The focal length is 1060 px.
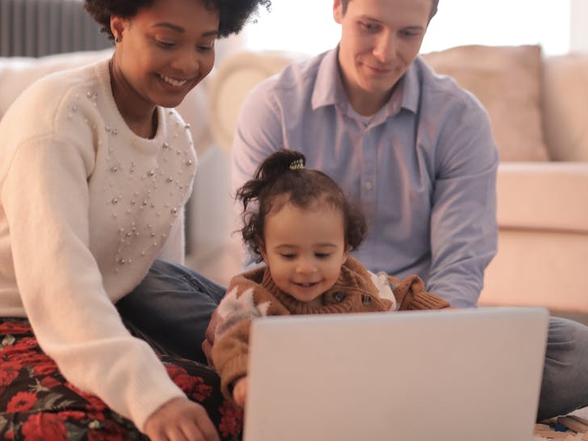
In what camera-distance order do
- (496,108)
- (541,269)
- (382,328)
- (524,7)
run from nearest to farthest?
(382,328)
(541,269)
(496,108)
(524,7)

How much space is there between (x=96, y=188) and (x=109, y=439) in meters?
0.35

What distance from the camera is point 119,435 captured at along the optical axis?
1.27 meters

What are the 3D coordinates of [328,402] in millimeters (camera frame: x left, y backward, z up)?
(-33, -1033, -178)

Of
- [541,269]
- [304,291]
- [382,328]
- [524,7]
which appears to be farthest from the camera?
[524,7]

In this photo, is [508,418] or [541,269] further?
[541,269]

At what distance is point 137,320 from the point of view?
1.72 metres

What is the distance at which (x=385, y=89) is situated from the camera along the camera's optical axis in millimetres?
1869

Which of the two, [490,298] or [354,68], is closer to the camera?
[354,68]

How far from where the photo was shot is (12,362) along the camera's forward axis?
1377mm

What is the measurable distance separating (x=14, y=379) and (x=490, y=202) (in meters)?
0.90

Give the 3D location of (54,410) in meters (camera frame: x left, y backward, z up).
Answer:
(0.29, -1.29, -0.23)

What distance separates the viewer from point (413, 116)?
6.23 feet

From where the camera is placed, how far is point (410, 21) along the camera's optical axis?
175cm

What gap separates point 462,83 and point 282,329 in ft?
7.12

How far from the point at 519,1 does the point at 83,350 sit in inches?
132

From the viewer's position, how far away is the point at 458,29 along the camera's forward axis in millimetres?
4265

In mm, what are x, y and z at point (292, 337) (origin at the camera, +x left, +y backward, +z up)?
(1, -990, -110)

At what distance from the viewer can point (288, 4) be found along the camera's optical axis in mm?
4688

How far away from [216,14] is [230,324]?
42 cm

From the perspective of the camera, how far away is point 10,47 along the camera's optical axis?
494cm

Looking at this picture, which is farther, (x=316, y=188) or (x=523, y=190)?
(x=523, y=190)

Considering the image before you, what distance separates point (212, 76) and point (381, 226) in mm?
1412
